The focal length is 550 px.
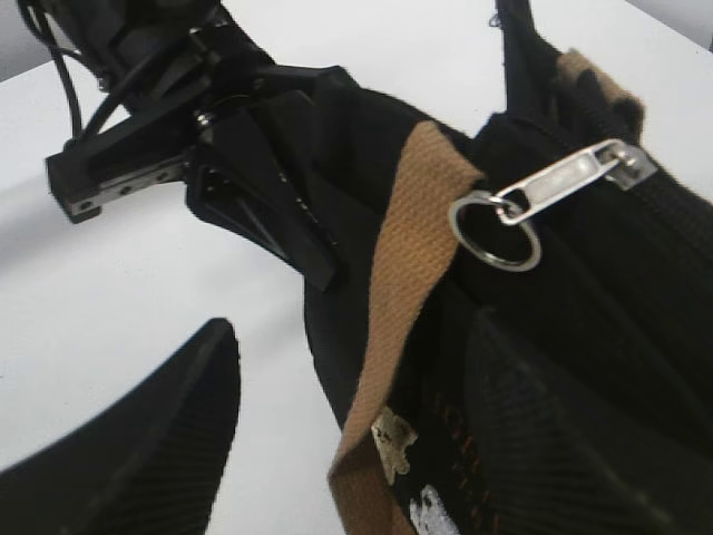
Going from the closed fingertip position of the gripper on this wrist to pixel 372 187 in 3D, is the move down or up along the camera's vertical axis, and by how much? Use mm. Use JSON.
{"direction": "up", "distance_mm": 44}

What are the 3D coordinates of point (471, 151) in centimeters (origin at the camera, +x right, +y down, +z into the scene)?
(2.9, -2.4, 13.9)

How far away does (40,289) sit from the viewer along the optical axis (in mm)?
402

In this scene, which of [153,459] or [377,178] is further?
[377,178]

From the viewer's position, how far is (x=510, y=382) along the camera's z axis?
92 mm

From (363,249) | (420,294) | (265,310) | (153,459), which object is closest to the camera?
(153,459)

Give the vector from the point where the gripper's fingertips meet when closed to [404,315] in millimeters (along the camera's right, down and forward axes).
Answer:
(14, -5, 37)

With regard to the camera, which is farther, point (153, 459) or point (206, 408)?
point (206, 408)

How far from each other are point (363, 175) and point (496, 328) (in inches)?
3.00

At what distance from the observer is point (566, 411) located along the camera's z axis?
0.266 ft

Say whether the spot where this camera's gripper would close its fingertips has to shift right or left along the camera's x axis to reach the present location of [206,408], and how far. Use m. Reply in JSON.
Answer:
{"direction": "left", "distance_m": 0.026}

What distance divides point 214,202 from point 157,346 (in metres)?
0.16

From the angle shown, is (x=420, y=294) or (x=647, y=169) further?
(x=420, y=294)

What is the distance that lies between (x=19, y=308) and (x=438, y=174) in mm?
373

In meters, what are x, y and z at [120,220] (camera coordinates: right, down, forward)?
(-0.184, -0.021, 0.425)

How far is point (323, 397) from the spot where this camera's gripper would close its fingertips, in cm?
18.6

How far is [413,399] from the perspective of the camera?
176mm

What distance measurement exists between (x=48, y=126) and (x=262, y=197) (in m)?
0.43

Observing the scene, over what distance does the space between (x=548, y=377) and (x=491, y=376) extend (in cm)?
1.3

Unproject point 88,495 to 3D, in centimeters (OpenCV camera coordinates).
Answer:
(-3.0, 2.8, 6.1)

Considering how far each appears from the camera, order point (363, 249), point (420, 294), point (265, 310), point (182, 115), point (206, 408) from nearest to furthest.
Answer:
point (206, 408), point (420, 294), point (363, 249), point (182, 115), point (265, 310)

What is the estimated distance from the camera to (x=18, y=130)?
540 millimetres

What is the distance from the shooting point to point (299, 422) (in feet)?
0.96

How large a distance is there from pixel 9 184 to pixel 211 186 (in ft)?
1.21

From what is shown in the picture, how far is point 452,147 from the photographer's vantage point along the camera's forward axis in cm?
13.8

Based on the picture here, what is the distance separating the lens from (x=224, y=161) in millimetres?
203

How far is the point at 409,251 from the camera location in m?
0.15
